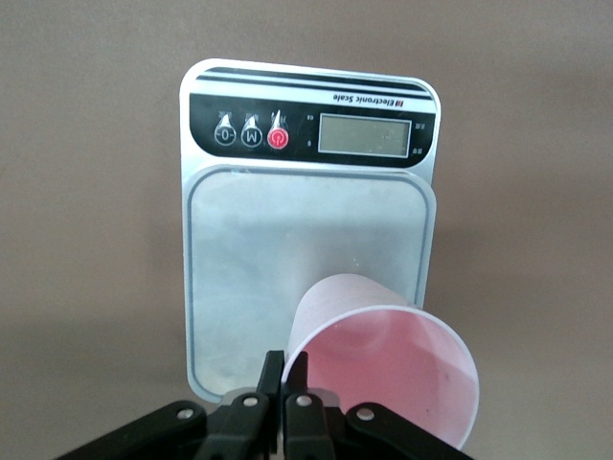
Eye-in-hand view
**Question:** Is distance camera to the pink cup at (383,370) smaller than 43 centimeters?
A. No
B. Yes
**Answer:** B. Yes

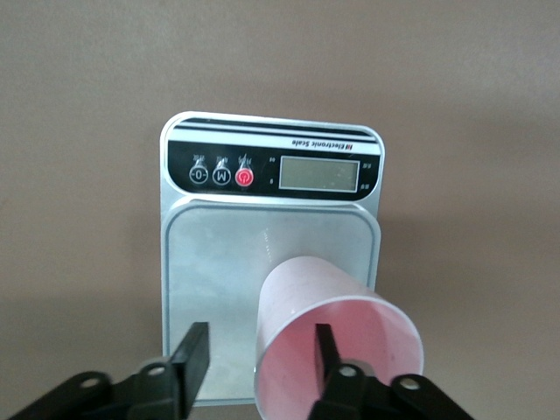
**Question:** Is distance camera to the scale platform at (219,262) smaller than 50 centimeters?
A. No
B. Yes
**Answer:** B. Yes

